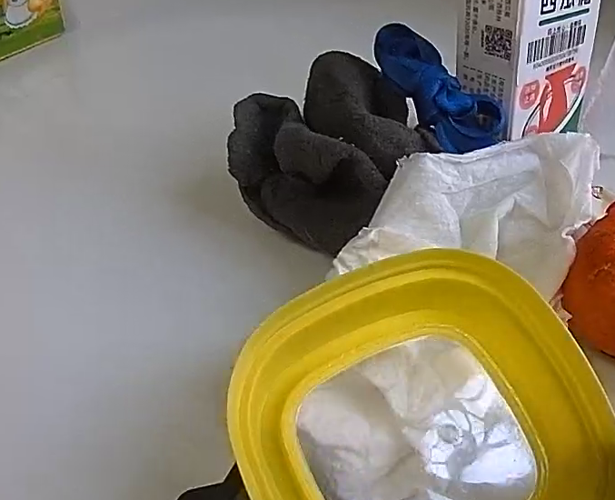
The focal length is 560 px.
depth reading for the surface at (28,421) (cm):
15.9
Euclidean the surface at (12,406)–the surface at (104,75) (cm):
26.1
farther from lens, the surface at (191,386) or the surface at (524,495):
surface at (191,386)
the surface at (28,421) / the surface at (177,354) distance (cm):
5.7
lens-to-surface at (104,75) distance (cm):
35.9
